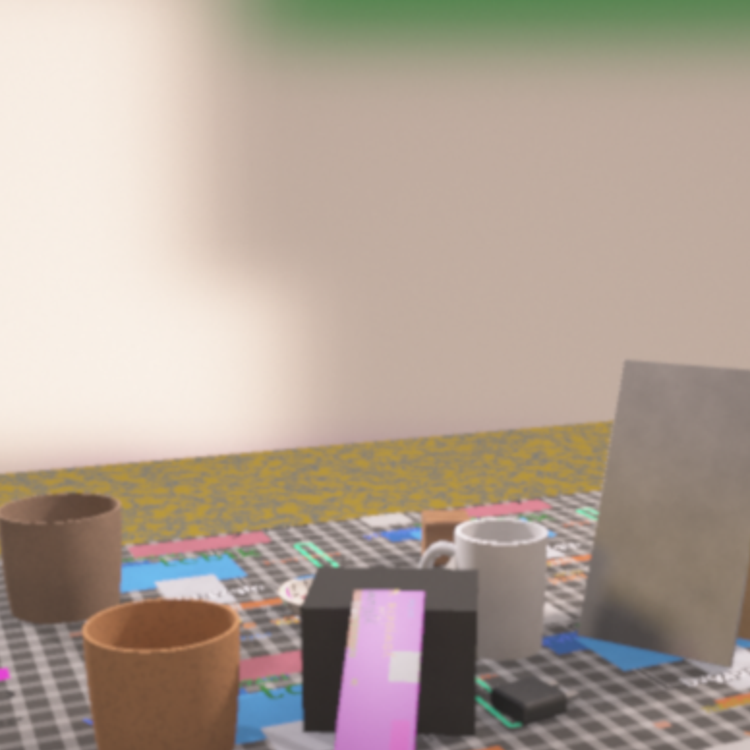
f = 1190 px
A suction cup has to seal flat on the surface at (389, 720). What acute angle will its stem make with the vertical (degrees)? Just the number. 26
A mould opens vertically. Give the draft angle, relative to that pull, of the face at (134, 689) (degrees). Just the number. 2
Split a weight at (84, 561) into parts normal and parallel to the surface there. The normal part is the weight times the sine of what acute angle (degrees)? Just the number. 2
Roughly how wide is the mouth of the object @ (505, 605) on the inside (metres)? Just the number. 0.066
